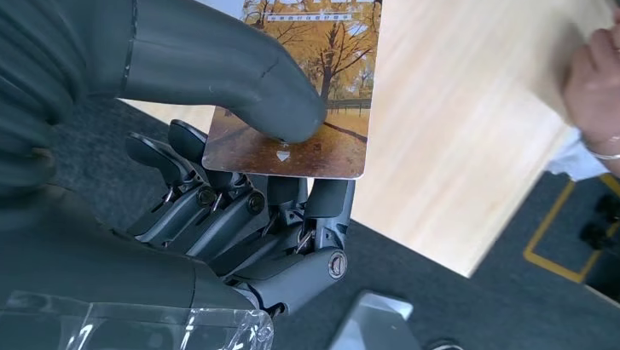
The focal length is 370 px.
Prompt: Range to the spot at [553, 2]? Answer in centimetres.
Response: 38.9 centimetres

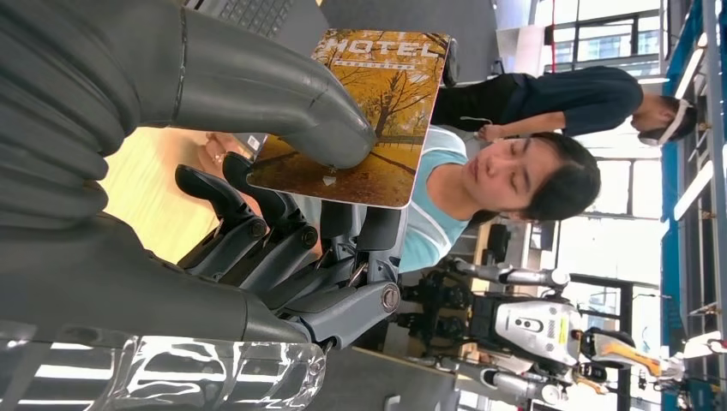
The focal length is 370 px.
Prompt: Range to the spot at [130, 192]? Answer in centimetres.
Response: 47.4 centimetres

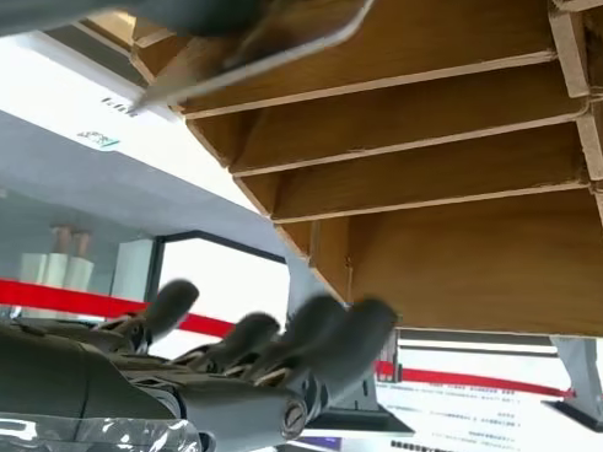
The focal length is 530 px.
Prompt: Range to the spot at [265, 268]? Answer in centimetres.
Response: 415.8 centimetres

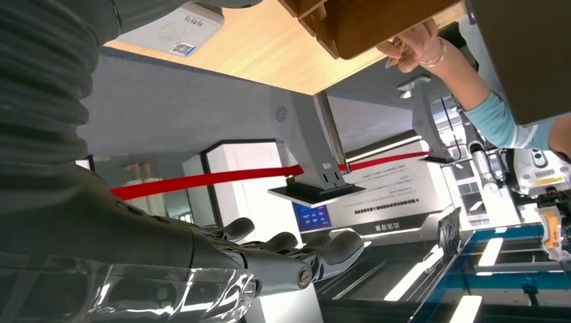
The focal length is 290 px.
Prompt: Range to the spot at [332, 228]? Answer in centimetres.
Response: 913.4 centimetres

